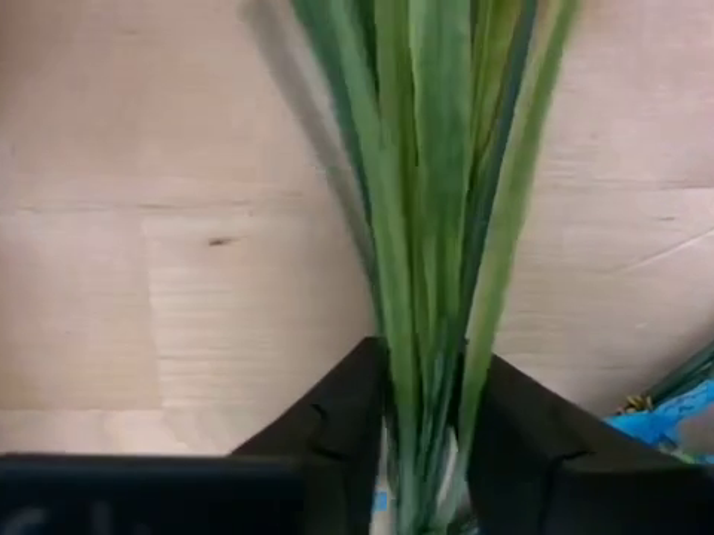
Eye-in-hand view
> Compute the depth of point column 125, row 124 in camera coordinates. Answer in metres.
I'd estimate 0.099 m.
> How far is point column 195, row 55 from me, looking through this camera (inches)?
Somewhere near 3.8 in.
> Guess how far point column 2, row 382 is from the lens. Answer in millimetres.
108 mm or so.
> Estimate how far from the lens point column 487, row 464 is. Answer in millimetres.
I'd estimate 75 mm.
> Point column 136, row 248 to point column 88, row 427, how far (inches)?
Best guess: 1.7 in.
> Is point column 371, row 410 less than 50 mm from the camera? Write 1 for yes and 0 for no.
0
